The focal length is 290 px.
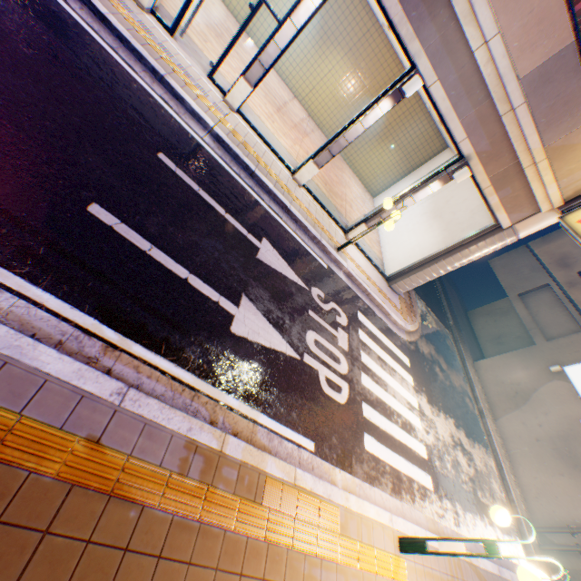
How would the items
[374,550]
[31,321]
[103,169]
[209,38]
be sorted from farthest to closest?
[209,38] > [374,550] > [103,169] > [31,321]

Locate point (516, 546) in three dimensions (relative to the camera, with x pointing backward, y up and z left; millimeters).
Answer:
(-10266, -9063, -7972)

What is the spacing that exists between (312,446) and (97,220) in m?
5.00

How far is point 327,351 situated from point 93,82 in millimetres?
6961

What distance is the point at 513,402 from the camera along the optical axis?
15.2m

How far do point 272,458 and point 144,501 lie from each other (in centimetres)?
180

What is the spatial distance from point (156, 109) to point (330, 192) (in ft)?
24.0

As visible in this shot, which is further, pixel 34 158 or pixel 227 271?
pixel 227 271

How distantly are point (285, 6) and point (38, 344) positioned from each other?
1562cm

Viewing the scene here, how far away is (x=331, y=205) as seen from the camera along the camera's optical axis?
442 inches

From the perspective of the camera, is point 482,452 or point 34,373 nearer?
point 34,373

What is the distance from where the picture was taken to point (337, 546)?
14.3ft

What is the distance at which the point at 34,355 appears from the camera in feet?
9.04

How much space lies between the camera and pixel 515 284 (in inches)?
746

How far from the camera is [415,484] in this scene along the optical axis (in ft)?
23.5

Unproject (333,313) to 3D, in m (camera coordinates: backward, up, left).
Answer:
(-7.93, -0.63, -1.18)

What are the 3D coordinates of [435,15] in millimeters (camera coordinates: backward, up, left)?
(-6496, 6141, -3238)

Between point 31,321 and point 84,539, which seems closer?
point 84,539

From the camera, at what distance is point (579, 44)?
21.0 ft

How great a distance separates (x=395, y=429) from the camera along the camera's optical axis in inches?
300

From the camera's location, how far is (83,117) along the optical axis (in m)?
4.66

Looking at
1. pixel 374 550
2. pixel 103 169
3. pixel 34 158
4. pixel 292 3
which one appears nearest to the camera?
pixel 34 158

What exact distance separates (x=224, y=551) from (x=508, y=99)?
1053 cm
